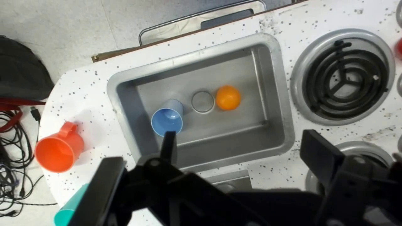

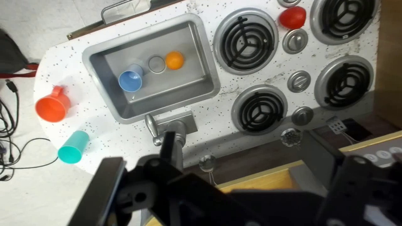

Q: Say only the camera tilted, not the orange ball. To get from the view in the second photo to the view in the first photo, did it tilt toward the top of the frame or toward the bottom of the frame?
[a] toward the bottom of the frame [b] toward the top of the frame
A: b
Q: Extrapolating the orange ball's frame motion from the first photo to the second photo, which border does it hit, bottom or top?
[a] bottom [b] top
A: b
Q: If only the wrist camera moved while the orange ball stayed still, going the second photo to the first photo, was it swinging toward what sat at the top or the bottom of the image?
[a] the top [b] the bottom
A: a
